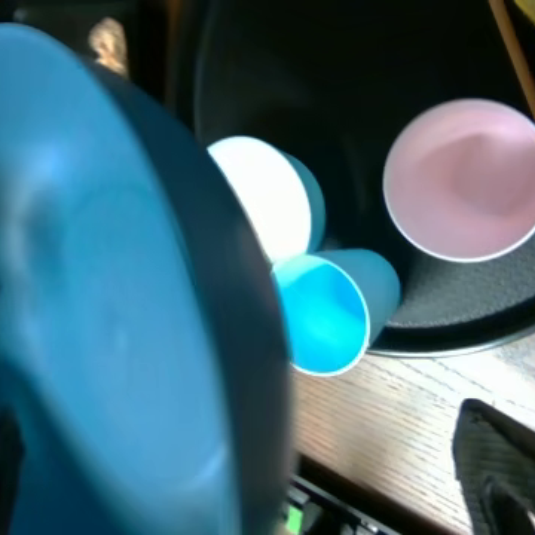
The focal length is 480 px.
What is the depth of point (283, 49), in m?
0.363
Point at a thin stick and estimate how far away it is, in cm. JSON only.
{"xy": [531, 91], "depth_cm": 27.0}
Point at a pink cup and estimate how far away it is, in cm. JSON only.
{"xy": [471, 164], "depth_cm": 23.8}
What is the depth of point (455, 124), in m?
0.224
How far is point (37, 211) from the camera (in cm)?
19.4
